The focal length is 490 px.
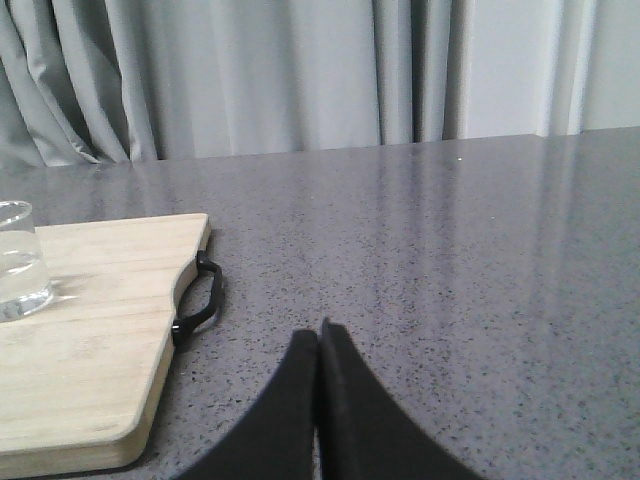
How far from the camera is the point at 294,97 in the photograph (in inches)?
29.20

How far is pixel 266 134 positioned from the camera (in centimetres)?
74.8

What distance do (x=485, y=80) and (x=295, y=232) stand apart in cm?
45.1

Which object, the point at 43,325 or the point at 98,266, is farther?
the point at 98,266

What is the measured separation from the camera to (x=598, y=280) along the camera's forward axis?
1.088 ft

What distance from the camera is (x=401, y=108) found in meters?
0.74

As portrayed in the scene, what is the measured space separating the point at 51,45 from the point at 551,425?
0.73m

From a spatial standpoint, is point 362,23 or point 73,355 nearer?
point 73,355

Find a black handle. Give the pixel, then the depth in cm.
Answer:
[213,300], 31.4 cm

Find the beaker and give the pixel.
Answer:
(18,262)

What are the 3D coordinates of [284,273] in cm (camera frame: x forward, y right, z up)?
(36.9, -3.0, -3.3)

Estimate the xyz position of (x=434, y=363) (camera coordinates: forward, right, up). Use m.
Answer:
(0.260, 0.059, -0.071)

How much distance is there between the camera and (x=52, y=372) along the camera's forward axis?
242 mm

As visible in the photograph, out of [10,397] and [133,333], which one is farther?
[133,333]

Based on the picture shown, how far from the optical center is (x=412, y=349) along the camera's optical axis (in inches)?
10.73

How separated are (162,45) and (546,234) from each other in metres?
0.58

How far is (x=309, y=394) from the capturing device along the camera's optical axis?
8.4 cm

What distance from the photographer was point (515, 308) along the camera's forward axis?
1.004 feet

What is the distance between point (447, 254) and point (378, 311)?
0.10m
